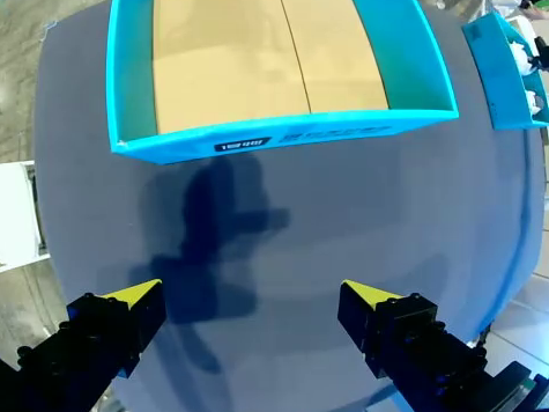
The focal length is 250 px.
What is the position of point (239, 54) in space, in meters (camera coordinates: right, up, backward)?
(-0.045, 0.212, -0.295)

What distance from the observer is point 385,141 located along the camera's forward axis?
357mm

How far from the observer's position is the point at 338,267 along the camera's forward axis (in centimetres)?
36.2

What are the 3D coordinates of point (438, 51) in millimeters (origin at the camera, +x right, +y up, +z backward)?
(216, 189, -212)

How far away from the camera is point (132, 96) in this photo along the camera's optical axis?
7.61 inches

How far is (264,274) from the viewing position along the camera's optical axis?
0.339 m

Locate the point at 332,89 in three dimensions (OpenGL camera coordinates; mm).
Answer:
(89, 170, -327)

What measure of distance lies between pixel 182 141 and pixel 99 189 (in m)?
0.204

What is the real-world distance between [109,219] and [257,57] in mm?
312

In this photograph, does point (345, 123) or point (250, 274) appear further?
point (250, 274)

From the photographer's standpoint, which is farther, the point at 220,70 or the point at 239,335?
the point at 239,335

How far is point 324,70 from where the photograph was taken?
321mm

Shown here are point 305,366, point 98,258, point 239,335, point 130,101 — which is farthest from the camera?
point 305,366

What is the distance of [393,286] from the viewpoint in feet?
1.283

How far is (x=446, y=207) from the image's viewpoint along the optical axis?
0.403 meters

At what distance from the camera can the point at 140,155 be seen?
0.635 ft

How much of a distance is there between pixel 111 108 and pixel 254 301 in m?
0.306

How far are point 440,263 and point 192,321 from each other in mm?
481

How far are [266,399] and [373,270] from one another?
1.069 ft

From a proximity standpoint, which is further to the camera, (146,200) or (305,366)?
(305,366)

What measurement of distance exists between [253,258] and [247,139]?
17.6 cm

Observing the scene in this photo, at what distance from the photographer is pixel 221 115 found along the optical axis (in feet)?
0.985

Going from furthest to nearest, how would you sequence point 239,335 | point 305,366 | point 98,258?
point 305,366, point 239,335, point 98,258
